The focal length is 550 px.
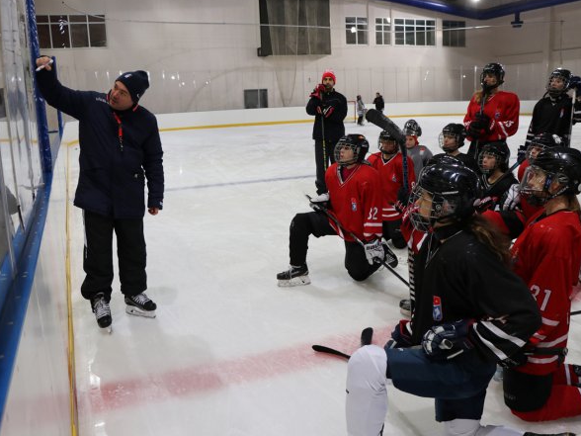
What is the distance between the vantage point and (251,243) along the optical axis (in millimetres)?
4385

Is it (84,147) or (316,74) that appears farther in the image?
(316,74)

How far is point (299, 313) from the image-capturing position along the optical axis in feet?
9.97

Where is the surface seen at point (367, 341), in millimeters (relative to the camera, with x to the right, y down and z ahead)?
(306, 492, 2178)

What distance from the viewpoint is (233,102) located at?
17.9 metres

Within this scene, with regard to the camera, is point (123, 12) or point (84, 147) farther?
point (123, 12)

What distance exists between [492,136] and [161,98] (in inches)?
543

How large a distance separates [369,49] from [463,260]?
19.6 m

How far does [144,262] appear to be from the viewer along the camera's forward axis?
3.09 meters

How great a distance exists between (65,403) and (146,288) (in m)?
1.49

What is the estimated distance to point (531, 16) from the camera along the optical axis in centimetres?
2094

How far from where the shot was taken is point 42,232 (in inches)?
80.5

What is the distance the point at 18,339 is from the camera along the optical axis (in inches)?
40.0

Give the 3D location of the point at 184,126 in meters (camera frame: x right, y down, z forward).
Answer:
(-2.99, -2.59, 15.49)

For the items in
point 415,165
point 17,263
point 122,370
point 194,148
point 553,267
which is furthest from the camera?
point 194,148

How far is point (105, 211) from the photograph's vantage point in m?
2.82

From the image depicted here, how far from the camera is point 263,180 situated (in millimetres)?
7068

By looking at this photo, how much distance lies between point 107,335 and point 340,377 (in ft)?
4.08

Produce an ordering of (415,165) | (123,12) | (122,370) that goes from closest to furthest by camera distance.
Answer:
(122,370), (415,165), (123,12)

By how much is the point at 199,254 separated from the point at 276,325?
144 cm

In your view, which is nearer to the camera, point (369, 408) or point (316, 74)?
point (369, 408)

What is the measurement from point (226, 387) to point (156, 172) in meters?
1.25

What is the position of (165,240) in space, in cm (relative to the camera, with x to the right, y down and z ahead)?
(-103, 19, 456)
